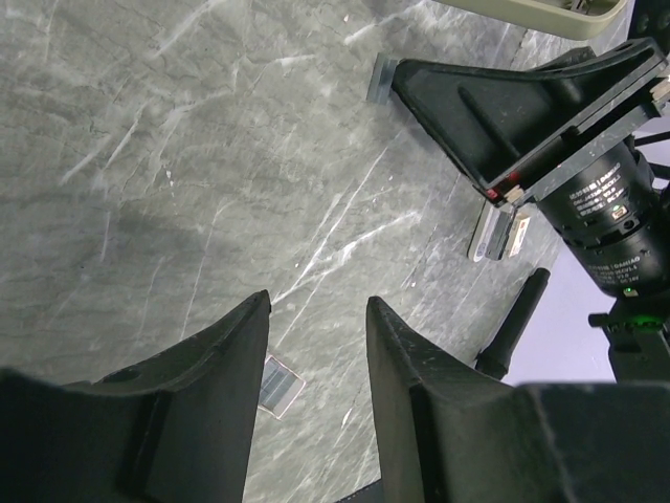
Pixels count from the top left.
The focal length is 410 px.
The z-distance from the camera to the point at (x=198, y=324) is 21 centimetres.
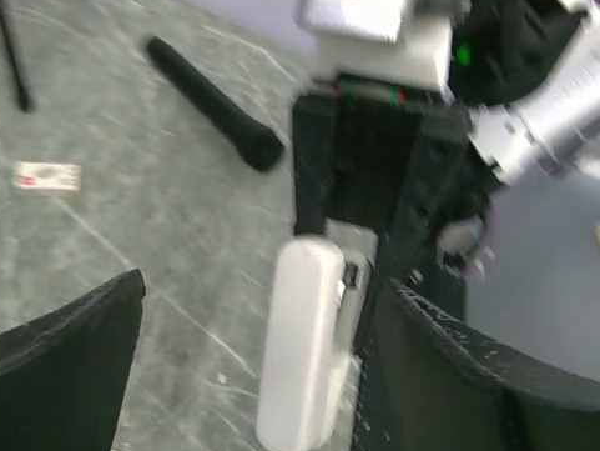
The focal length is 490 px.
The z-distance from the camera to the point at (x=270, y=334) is 23 centimetres.
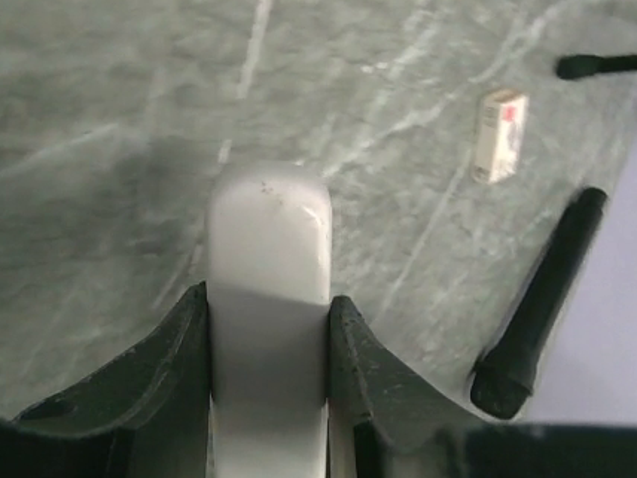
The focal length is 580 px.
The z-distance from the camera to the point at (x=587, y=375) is 73 centimetres.
